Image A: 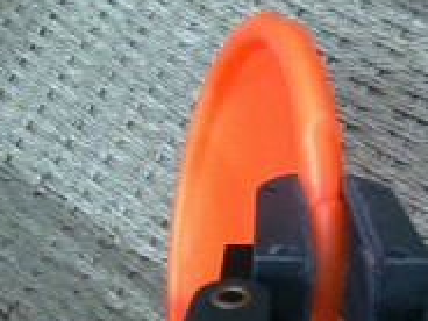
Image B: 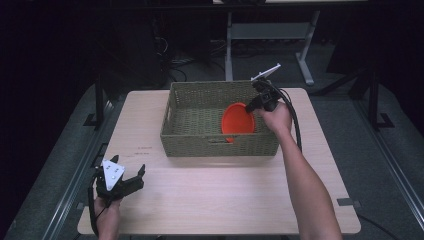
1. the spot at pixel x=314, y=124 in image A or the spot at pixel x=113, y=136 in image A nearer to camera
The spot at pixel x=314, y=124 in image A.
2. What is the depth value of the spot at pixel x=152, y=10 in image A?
11.1 inches.
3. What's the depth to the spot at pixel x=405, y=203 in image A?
8.3 inches.
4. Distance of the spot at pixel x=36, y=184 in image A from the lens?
10.8 inches.
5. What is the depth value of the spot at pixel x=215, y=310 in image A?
2.7 inches.
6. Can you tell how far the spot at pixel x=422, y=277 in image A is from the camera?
2.8 inches.
